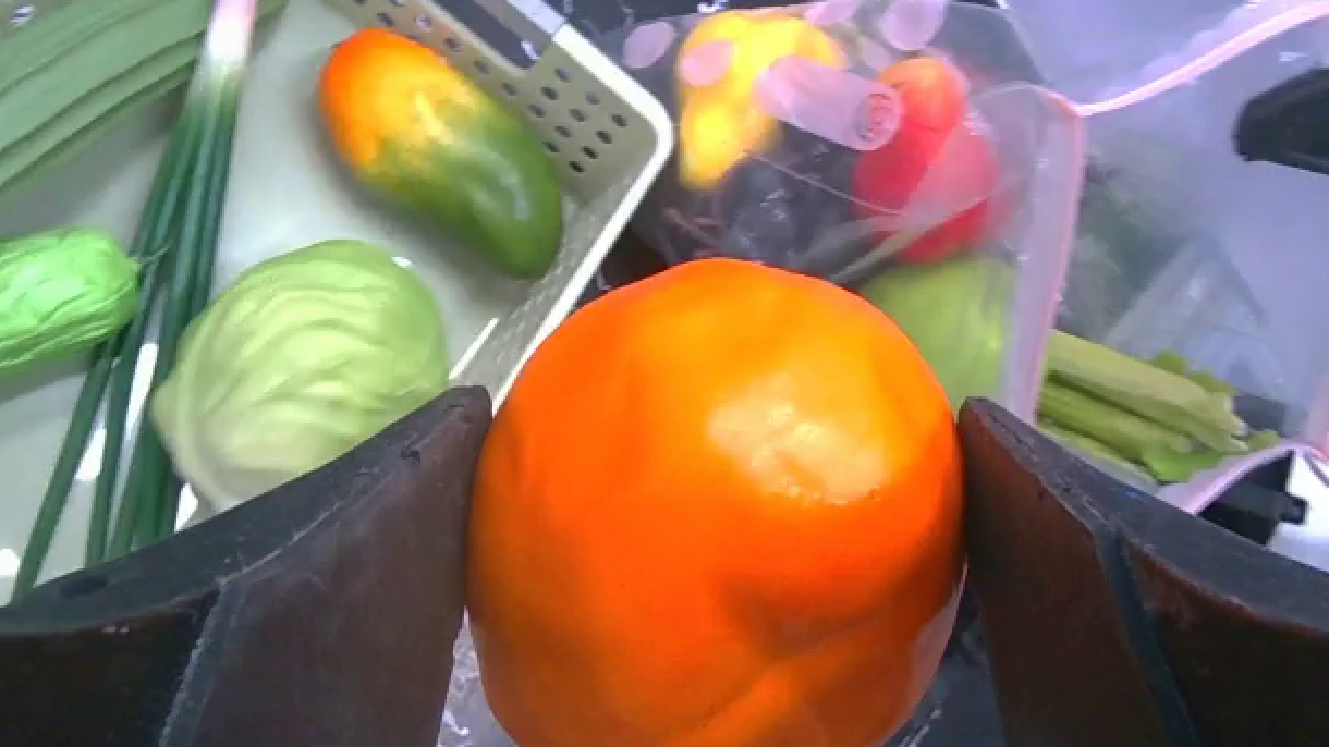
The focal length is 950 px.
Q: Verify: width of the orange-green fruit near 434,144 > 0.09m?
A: no
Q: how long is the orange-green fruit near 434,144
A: 0.088m
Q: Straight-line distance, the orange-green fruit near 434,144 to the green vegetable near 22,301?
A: 0.118m
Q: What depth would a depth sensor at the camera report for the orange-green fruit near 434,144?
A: 0.298m
